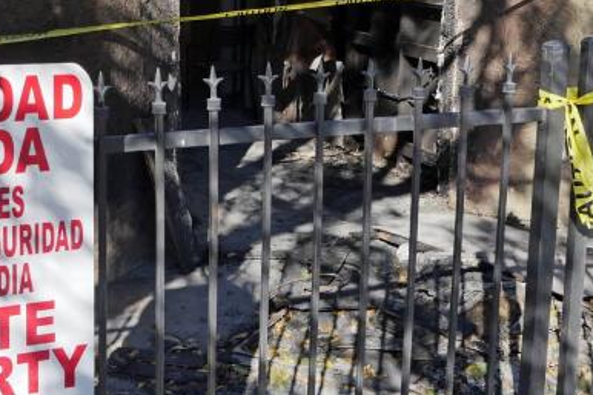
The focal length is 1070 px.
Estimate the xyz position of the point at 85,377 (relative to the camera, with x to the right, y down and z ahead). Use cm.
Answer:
(-61, 51, 311)

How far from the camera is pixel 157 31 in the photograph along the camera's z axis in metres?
6.90

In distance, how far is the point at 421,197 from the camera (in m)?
8.51

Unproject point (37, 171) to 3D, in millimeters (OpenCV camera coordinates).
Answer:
(-716, -73, 2941)

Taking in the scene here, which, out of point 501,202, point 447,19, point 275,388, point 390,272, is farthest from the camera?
point 447,19

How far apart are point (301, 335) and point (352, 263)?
3.25 ft

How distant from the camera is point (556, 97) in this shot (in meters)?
3.60

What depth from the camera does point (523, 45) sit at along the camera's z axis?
25.2 feet

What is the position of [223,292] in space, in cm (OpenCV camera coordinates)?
(-44, 57, 649)

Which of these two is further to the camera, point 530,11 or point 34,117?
point 530,11

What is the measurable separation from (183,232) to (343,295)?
115cm

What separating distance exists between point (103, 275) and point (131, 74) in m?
3.87

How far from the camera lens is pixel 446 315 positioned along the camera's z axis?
19.8 ft

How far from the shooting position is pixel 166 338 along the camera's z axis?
5.88m

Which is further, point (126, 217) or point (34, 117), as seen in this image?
point (126, 217)

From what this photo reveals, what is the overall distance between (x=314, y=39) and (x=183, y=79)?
8.22ft

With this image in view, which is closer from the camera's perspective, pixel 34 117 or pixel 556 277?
pixel 34 117

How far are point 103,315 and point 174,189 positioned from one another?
368 centimetres

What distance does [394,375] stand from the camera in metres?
5.54

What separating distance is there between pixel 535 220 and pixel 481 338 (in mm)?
2329

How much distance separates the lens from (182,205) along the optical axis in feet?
22.5

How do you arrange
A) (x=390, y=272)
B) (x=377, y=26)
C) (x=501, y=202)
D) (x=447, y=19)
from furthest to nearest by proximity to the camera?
(x=377, y=26), (x=447, y=19), (x=390, y=272), (x=501, y=202)

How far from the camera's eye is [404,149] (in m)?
9.29
